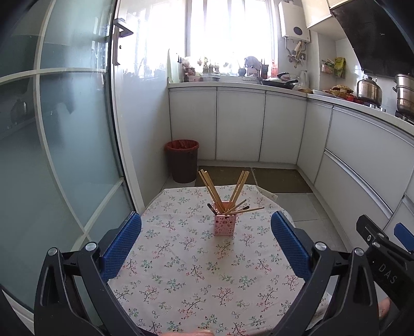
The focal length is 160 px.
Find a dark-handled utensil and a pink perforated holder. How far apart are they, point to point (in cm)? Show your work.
Dark-handled utensil: pixel (212, 208), depth ≈ 50.3 cm
Pink perforated holder: pixel (224, 226), depth ≈ 50.2 cm
Offset in the image plane ≈ 7.1 cm
Depth offset = 50.3 - 50.2 = 0.1 cm
Total distance = sqrt(offset in the image plane^2 + depth offset^2) = sqrt(7.1^2 + 0.1^2) = 7.1 cm
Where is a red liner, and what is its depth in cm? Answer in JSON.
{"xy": [183, 144], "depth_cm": 135.4}
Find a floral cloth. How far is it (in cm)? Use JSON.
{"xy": [186, 271], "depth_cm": 39.6}
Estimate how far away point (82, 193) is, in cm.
30.5
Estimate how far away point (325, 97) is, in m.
0.82
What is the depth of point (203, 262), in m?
0.42
